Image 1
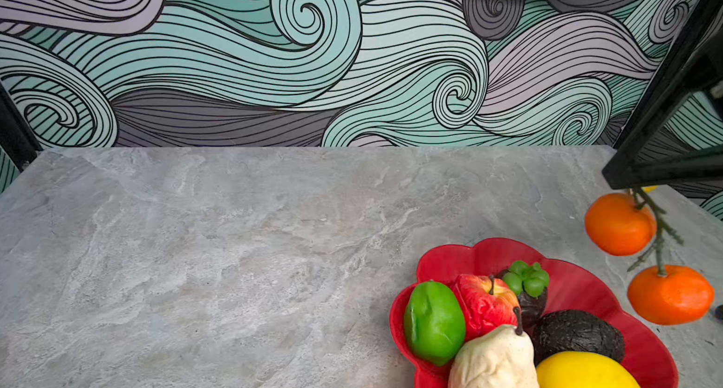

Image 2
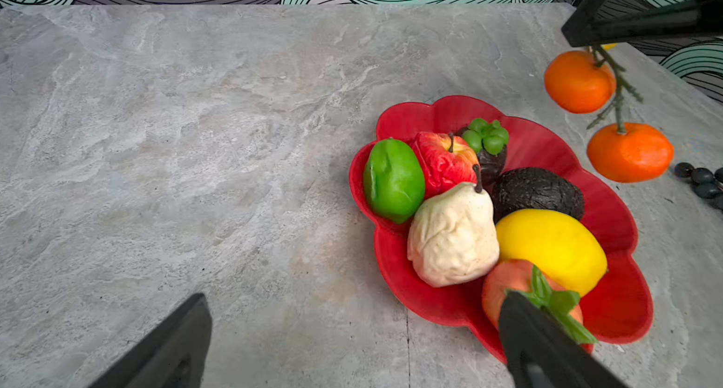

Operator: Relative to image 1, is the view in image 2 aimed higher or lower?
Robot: lower
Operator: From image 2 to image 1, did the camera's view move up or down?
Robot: up
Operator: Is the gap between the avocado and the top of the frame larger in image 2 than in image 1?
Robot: no
